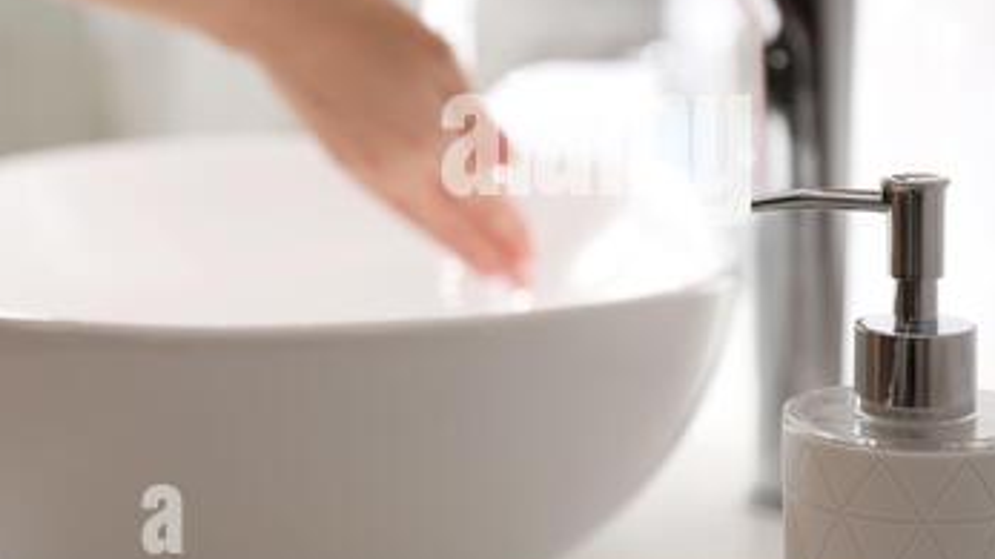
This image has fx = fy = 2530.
Estimate the physical length of the dispenser pump nozzle at (x=916, y=322) from the picture. Answer in meters. Return JSON. Answer: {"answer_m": 0.073}
Estimate how far from the lens the chrome faucet is. Answer in meters. Return JSON. Answer: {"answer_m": 1.023}
If I drew a straight line from the dispenser pump nozzle at (x=916, y=322) to the soap dispenser at (x=910, y=434), how long would it be in meters? Return JSON. Answer: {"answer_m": 0.037}
